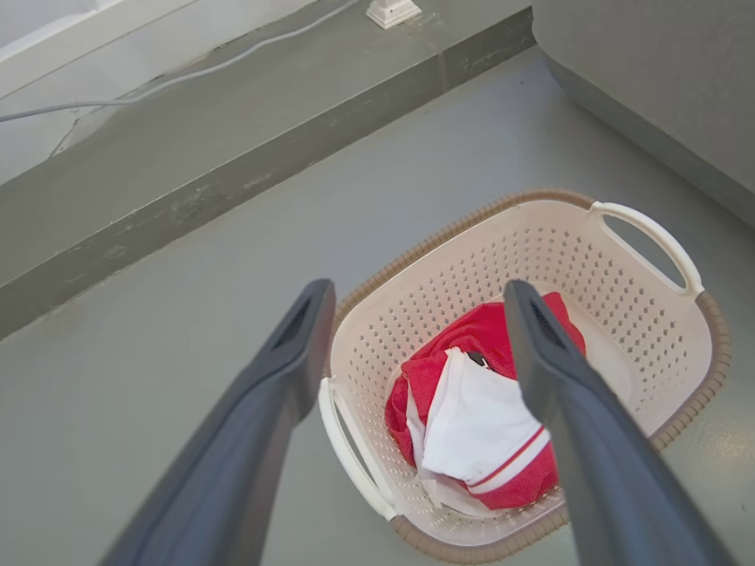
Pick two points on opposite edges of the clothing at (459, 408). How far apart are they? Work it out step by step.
Actual size ≈ 16.7 cm
Edge pixels: (434, 337), (496, 508)
Apparent size = √((496 − 434)² + (508 − 337)²) = 182 px
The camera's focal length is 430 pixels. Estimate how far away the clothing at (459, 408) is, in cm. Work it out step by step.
Distance from the camera = focal length × actual size ÷ apparent size = 430 × 16.7 ÷ 182 = 39.5 cm
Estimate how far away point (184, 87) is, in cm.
71.5
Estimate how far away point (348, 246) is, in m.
0.577
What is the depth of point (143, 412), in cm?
50.4
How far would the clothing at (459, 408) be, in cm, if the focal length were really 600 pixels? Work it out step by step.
Distance from the camera = focal length × actual size ÷ apparent size = 600 × 16.7 ÷ 182 = 55.1 cm
